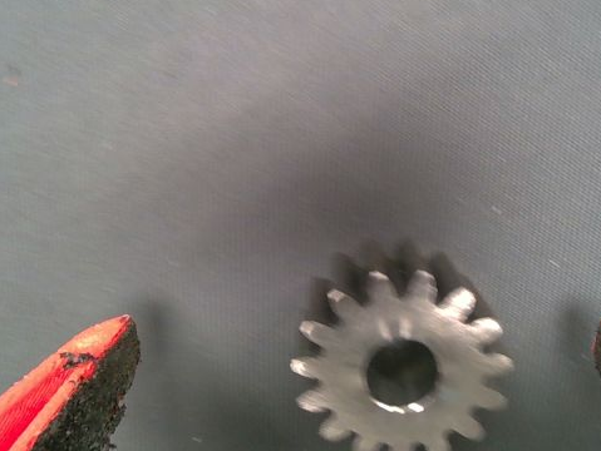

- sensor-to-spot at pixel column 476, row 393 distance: 84 mm
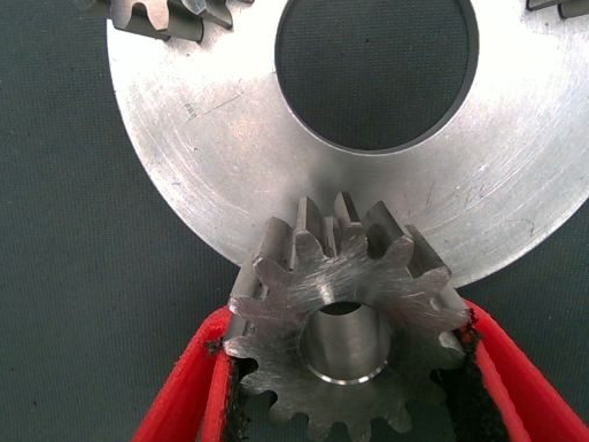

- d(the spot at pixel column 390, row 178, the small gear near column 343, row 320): 48 mm
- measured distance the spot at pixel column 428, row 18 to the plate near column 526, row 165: 47 mm
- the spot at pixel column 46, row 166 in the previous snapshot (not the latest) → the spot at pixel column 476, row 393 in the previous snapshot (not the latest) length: 96 mm
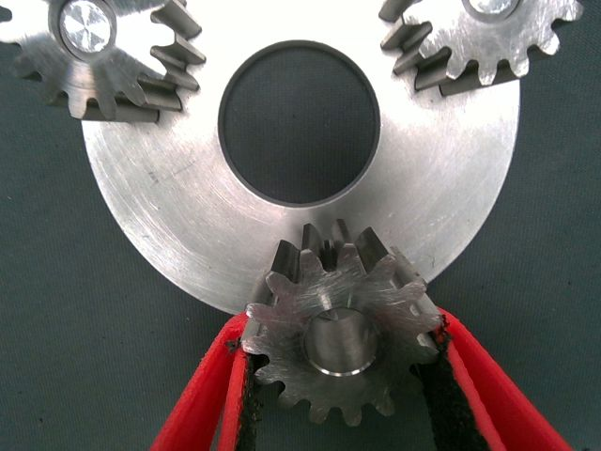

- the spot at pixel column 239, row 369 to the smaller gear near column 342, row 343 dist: 24 mm
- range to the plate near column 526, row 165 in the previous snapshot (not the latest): 116 mm
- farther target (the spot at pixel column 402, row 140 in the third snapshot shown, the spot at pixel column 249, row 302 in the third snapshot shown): the spot at pixel column 402, row 140 in the third snapshot shown
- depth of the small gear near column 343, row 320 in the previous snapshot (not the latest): 87 mm
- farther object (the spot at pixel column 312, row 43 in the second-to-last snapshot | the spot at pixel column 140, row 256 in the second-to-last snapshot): the spot at pixel column 140, row 256 in the second-to-last snapshot
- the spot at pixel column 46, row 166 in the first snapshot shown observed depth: 103 mm
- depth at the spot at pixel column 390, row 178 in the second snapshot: 119 mm
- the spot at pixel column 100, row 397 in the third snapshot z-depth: 149 mm
